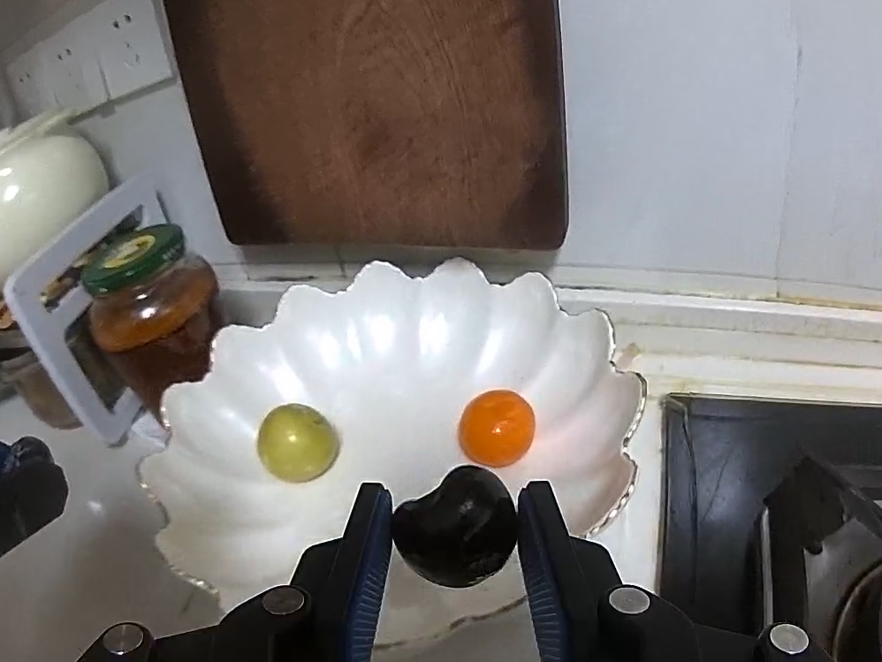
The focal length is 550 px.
**Along the camera's left-right direction, which way would the yellow-green round fruit at <296, 446> have to move to get closer to the orange round fruit at <498, 422>: left or right?
a: right
b: left**
a

**After mirroring the image left-to-right, would the yellow-green round fruit at <296, 446> sit to the right or left of the orange round fruit at <498, 422>?
a: right
b: left**
a

